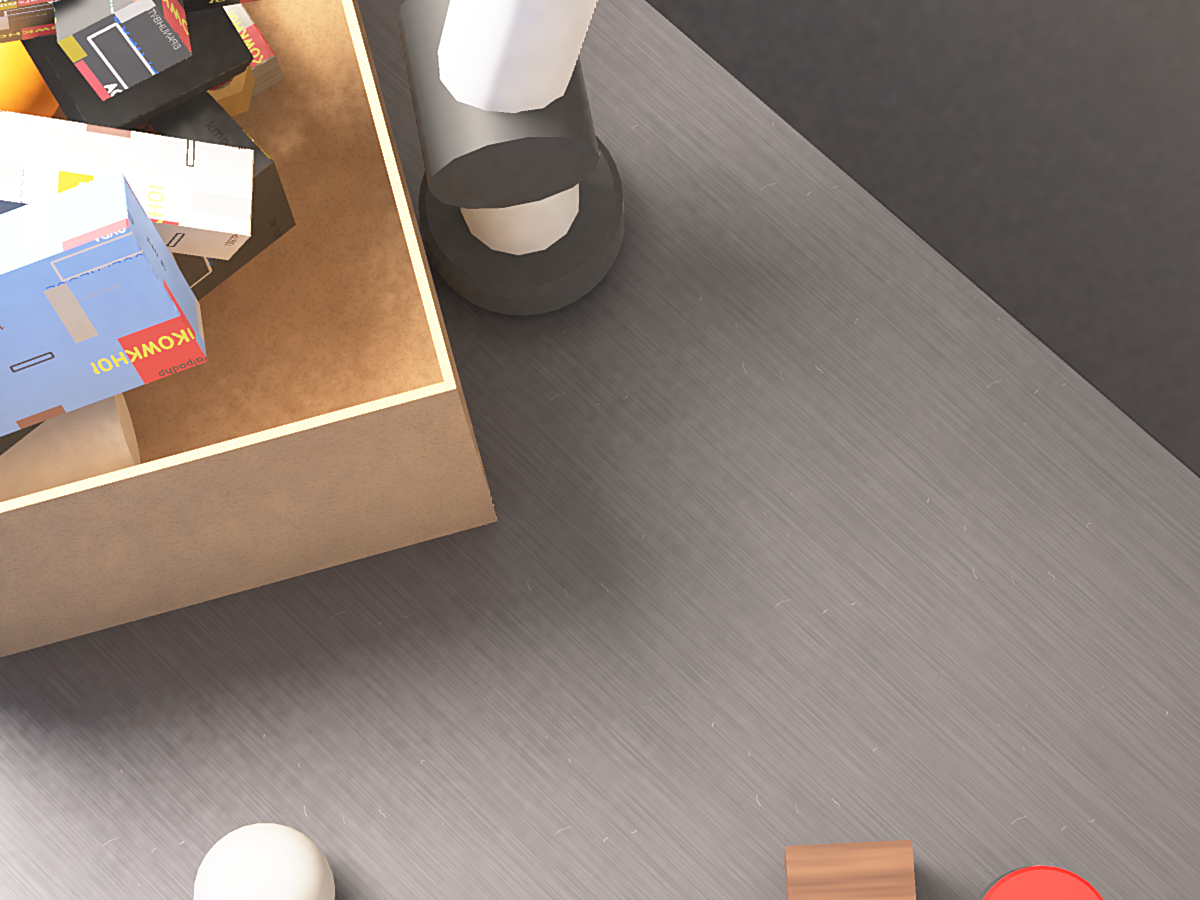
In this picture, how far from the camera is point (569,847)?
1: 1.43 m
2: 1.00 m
1

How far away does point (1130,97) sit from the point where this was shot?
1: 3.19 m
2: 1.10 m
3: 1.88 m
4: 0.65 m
3

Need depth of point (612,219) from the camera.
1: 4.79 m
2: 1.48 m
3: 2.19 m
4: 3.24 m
2

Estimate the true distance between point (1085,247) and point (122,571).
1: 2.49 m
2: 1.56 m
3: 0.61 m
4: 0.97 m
4

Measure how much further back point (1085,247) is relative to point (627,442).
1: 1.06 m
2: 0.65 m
2

